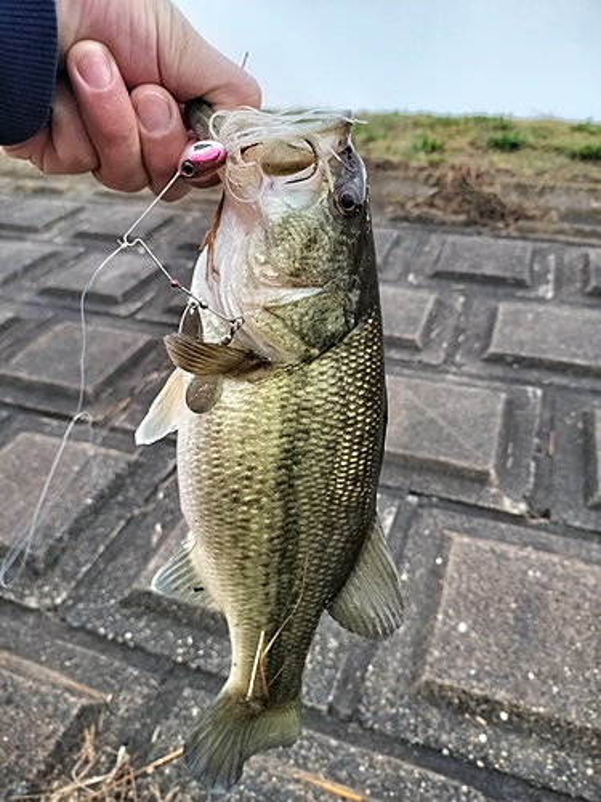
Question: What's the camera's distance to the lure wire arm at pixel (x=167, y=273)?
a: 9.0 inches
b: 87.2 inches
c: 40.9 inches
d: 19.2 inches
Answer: d

